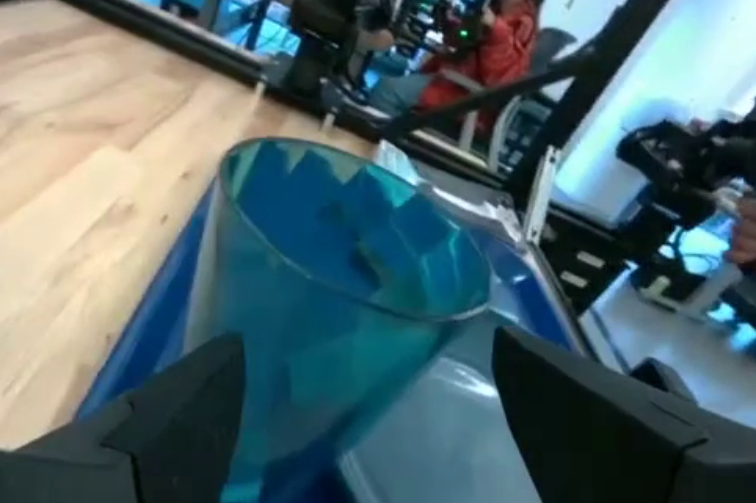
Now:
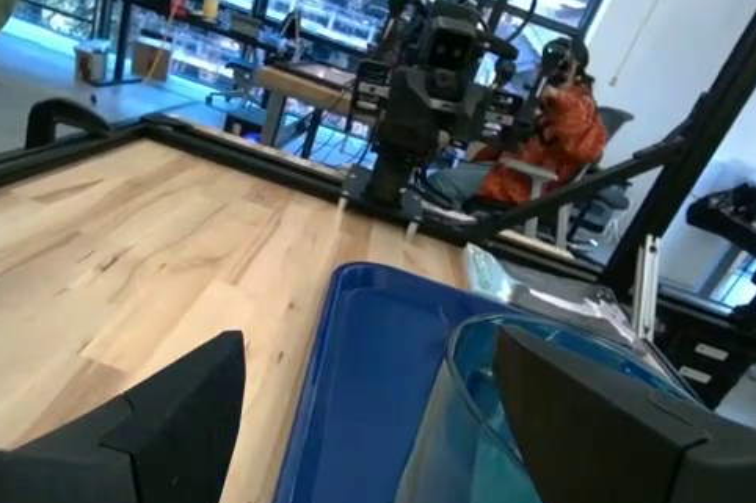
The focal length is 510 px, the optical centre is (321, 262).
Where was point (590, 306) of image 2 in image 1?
[488, 208]
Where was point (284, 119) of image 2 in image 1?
[226, 5]
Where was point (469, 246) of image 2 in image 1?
[383, 143]
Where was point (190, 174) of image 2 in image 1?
[96, 39]
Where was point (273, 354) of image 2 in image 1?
[157, 216]
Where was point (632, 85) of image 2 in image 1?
[586, 9]
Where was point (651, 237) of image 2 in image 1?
[552, 148]
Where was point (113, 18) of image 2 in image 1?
out of view
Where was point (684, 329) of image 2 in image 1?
[571, 238]
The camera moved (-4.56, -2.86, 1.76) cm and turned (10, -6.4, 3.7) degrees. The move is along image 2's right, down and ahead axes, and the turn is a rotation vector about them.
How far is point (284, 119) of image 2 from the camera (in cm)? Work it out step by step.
Match in image 1: (226, 5)
Lens distortion: small
Corrected for the turn = (226, 5) rotated by (-10, 6.4, -3.7) degrees = (276, 116)
Disparity in x = 276 − 284 = -8 px, too small to triangulate
Estimated depth ≈ 216.7 cm
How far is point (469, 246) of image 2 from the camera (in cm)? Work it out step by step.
Match in image 1: (383, 143)
Lens distortion: small
Corrected for the turn = (383, 143) rotated by (-10, 6.4, -3.7) degrees = (435, 227)
Disparity in x = 435 − 469 = -34 px
Pixels from centre = 435 − 321 = 114 px
Depth = (focal length × move right − pixels from centre × move ahead) / disparity = (510 × (-4.56) − 114 × 1.76) / (-34) = (-2325.6 − 200.64) / (-34) = -2526.24 / (-34) = 74.3 cm
